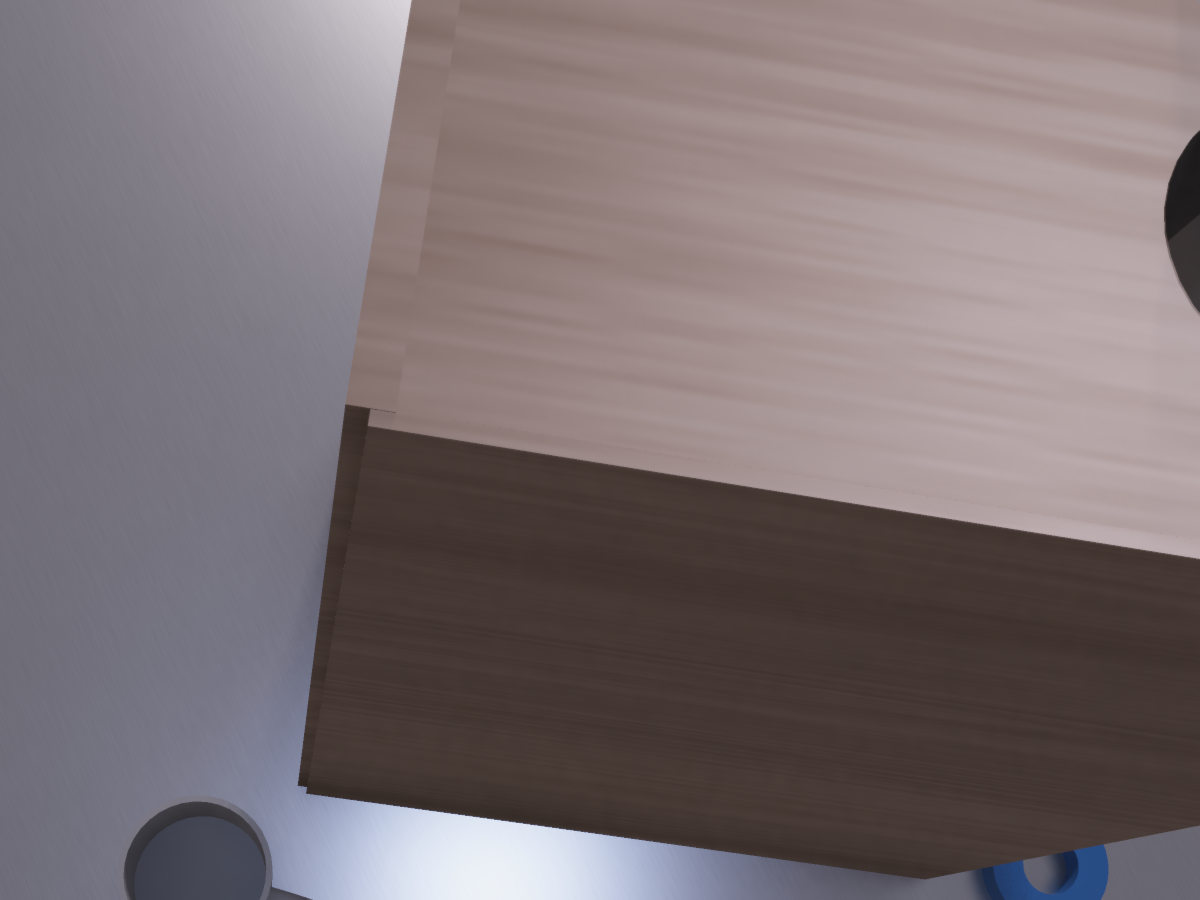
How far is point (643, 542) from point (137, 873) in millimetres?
679

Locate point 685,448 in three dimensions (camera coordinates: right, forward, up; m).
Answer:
(0.017, 0.412, 0.000)

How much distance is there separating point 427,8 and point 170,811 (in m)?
0.673

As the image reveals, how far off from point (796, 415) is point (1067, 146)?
3.49 inches

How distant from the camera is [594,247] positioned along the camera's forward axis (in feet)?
1.378

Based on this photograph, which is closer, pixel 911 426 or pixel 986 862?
pixel 911 426

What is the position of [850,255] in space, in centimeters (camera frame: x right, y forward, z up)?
(5.2, 42.8, 4.1)

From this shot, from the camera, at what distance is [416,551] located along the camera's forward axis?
0.504m

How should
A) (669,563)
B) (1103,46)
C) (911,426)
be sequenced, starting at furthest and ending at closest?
(669,563), (1103,46), (911,426)

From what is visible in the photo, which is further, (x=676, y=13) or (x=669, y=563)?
(x=669, y=563)

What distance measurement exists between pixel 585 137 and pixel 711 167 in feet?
0.089

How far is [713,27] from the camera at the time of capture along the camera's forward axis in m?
0.437

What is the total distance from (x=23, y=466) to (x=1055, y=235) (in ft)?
2.611

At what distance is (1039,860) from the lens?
3.760ft

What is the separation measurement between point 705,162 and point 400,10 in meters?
0.830

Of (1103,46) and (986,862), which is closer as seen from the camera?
(1103,46)

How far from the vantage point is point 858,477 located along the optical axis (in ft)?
1.364

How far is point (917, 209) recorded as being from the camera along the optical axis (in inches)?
17.07

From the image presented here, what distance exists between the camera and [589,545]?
0.476 meters

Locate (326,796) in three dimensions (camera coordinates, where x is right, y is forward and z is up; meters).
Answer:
(-0.146, 1.095, -0.185)

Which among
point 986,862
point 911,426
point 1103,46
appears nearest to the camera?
point 911,426

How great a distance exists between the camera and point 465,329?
411mm

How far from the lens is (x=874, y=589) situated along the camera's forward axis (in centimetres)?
48.4
